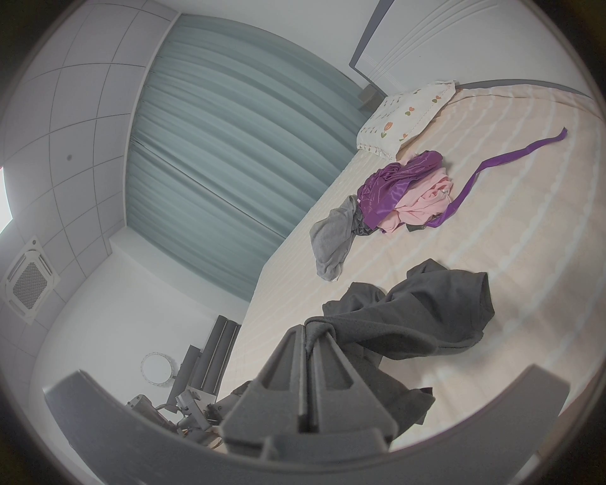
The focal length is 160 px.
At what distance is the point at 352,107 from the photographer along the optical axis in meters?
1.152

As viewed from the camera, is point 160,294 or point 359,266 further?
point 160,294

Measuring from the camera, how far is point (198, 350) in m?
1.831

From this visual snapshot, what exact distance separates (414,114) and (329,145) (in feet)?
3.318

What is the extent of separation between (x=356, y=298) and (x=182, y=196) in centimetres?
224.6

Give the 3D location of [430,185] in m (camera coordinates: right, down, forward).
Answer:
(0.289, -0.129, 0.297)

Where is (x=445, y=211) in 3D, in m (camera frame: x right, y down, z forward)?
(0.297, -0.065, 0.269)

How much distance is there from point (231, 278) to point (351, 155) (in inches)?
95.13

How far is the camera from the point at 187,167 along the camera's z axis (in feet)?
4.988

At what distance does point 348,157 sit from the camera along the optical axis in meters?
1.405

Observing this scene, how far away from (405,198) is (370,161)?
1.869 feet

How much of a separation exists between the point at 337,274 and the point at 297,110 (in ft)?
4.753

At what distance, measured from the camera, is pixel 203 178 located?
5.243 feet

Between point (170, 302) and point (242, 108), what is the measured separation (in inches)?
117.84

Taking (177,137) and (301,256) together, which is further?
(177,137)

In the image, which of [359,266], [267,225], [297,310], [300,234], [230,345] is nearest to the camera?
[359,266]

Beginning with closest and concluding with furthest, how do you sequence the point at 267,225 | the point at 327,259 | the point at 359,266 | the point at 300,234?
the point at 359,266, the point at 327,259, the point at 300,234, the point at 267,225

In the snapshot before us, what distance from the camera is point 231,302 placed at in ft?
8.746

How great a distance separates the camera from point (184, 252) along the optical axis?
2288mm

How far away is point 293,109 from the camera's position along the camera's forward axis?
119.3 centimetres

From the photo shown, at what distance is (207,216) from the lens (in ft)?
6.141

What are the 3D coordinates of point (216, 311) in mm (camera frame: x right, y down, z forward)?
(-1427, 1142, 2401)

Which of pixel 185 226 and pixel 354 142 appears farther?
pixel 185 226
